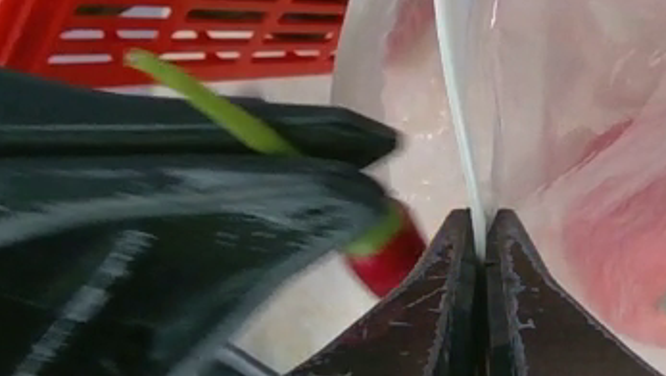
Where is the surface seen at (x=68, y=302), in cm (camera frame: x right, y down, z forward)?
(-4.3, 1.8, 15.2)

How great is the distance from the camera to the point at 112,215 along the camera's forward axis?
0.128 m

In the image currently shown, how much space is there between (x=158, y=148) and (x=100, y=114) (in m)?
0.011

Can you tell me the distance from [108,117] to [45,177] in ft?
0.039

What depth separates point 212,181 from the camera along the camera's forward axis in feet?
0.405

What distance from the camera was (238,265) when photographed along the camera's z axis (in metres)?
0.140

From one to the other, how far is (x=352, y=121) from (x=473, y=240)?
2.6 centimetres

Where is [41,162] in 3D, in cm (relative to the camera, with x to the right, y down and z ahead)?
(-4.1, -0.4, 13.2)

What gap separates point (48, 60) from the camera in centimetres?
38.1

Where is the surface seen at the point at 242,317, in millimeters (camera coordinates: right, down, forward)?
(-15, 22, 154)

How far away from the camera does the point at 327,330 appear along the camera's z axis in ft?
1.888

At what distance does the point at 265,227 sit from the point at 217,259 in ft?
0.045

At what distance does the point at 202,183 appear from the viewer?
12.4cm

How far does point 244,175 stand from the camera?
0.123 meters

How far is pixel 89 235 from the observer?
135 millimetres

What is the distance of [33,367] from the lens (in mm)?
159
